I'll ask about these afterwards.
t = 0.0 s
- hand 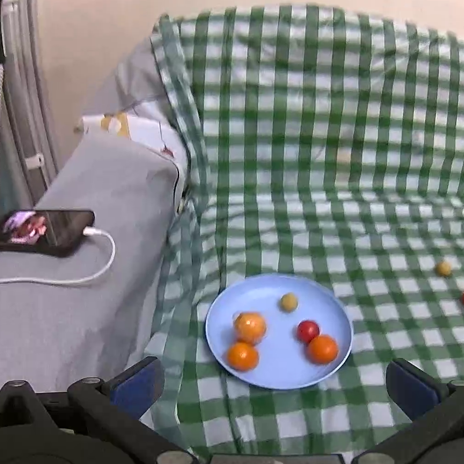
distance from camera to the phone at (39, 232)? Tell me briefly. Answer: About 32.5 cm from the camera.
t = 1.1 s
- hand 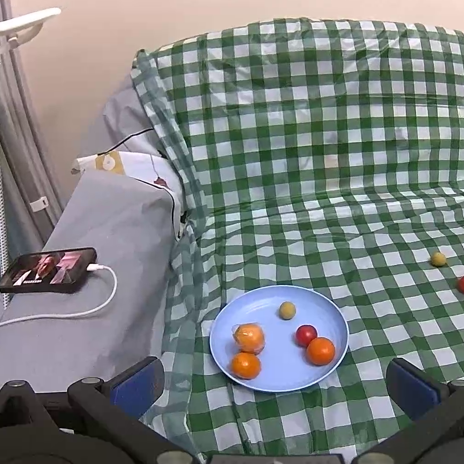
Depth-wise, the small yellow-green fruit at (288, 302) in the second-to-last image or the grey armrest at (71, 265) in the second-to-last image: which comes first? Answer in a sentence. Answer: The closer one is the grey armrest.
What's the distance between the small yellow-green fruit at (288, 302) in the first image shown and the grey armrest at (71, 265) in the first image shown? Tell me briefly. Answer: Best guess: 29.2 cm.
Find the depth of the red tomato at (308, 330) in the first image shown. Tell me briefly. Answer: About 44.1 cm.
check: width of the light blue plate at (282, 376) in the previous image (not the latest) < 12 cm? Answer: No
